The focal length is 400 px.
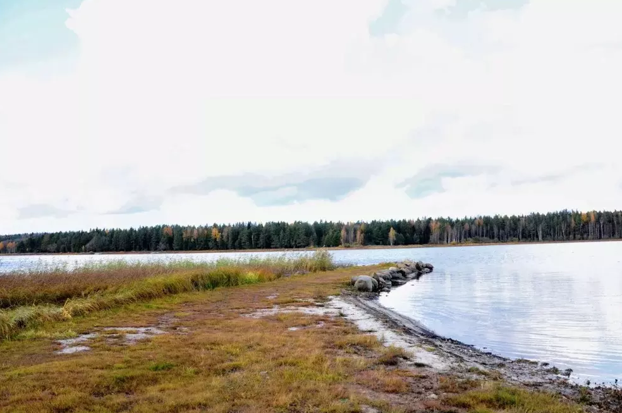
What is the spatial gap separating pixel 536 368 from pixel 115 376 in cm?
794

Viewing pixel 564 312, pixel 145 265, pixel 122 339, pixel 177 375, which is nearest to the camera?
pixel 177 375

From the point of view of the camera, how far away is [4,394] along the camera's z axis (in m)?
5.66

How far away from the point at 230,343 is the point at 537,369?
641 centimetres

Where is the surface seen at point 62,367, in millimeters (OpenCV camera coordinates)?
(-4264, 2781, 6931)

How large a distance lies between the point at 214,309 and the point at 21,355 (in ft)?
22.1

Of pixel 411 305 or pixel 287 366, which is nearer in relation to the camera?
pixel 287 366

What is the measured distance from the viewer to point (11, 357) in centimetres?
797

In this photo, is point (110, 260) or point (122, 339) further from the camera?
point (110, 260)

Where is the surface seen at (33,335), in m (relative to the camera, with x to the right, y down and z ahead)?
(-6.82, 3.18, 9.91)

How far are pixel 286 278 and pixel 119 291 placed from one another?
12.1m

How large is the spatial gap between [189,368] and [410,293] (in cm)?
1777

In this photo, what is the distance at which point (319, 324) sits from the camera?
454 inches

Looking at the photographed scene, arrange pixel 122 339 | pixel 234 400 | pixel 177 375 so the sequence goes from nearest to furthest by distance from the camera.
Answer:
pixel 234 400, pixel 177 375, pixel 122 339

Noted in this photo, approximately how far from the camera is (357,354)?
826 centimetres

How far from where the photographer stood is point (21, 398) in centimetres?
549

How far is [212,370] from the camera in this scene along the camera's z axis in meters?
6.93

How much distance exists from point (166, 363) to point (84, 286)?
10.6 m

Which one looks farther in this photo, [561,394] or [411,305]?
[411,305]

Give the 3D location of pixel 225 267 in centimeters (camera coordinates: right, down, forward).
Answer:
(-510, 369, 2405)

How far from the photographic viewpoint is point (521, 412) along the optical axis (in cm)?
523

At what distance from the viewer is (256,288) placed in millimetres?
21015

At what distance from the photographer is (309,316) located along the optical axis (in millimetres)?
12736
